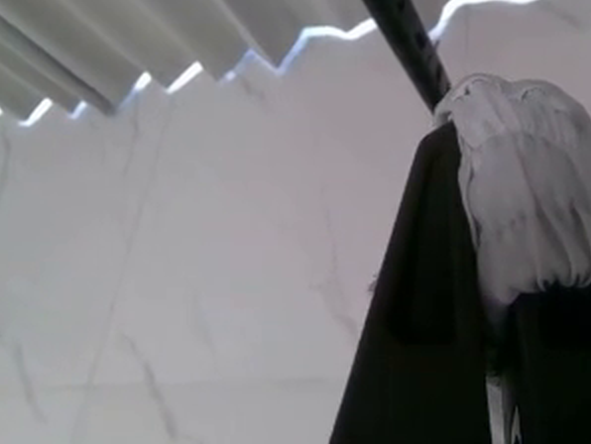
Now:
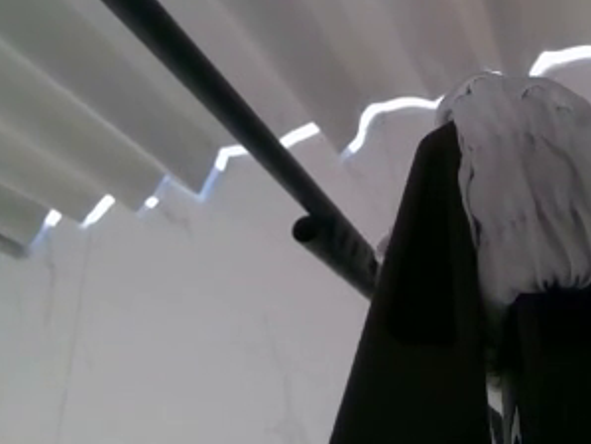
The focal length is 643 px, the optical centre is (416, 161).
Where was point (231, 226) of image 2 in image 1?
[304, 103]
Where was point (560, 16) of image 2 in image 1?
out of view
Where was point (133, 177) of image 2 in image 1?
[222, 47]
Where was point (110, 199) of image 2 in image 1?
[198, 66]
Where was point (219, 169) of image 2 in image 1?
[299, 47]
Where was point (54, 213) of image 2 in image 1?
[146, 75]
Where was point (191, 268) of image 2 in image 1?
[262, 137]
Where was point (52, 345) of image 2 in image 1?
[128, 194]
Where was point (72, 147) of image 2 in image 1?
[166, 5]
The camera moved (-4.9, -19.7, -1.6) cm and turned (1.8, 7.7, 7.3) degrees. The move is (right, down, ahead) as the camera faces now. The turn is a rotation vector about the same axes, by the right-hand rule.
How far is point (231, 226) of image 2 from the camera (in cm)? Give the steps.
Match in image 1: (304, 103)
Lens distortion: small
Without the rotation = (304, 103) rotated by (-1.8, -7.7, -7.3) degrees = (207, 142)
Shift in y = 142 - 226 = -84 px
Pixels from centre = 142 - 161 = -19 px
Depth = (focal length × move down - pixels from centre × move ahead) / shift = (643 × (-19.7) - (-19) × (-1.6)) / (-84) = (-12667.1 - 30.4) / (-84) = -12697.5 / (-84) = 151.2 cm
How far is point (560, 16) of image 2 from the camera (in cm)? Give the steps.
Match in image 1: out of view, so can't triangulate
Estimated depth ≈ 133.2 cm
